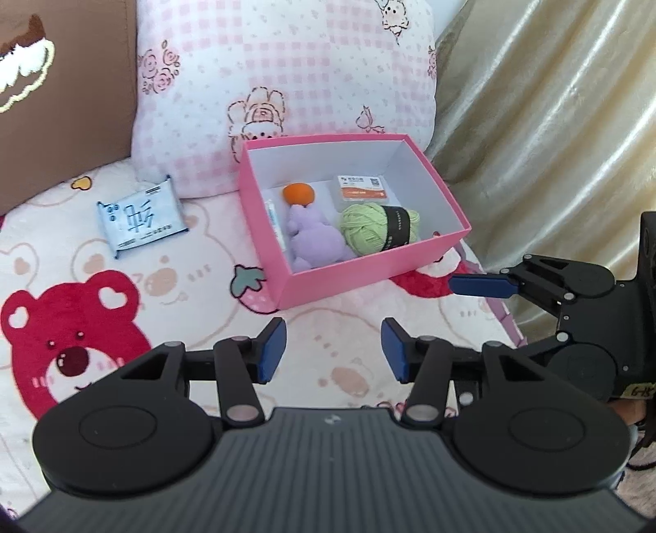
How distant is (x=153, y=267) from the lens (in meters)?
0.359

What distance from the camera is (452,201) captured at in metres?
0.436

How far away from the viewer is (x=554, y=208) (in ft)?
1.824

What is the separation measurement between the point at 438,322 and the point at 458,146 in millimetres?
597

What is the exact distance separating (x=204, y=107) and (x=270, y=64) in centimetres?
11.9

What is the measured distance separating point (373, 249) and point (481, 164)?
0.536 metres

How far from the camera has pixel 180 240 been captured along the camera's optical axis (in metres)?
0.388

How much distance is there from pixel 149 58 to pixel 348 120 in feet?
1.136

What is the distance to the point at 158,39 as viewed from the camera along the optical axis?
29.2 cm

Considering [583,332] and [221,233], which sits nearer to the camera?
[583,332]

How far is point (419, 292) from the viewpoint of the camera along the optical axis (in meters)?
0.463

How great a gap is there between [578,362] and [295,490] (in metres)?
0.154

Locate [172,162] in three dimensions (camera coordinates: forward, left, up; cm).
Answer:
(37.1, 21.9, 12.5)

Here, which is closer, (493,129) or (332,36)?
(332,36)

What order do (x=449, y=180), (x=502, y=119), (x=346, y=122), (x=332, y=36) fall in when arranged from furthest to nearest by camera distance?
(x=449, y=180)
(x=502, y=119)
(x=346, y=122)
(x=332, y=36)

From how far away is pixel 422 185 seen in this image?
48.8cm

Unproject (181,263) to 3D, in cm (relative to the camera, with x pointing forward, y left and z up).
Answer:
(37.5, 19.9, -1.4)

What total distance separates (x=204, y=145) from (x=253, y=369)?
0.376 m

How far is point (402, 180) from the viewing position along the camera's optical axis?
0.529 metres

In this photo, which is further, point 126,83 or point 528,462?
point 126,83

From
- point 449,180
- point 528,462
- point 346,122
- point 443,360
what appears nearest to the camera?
point 528,462

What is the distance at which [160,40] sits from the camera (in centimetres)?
29.4

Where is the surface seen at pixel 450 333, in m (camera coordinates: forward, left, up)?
(0.438, -0.186, -0.125)
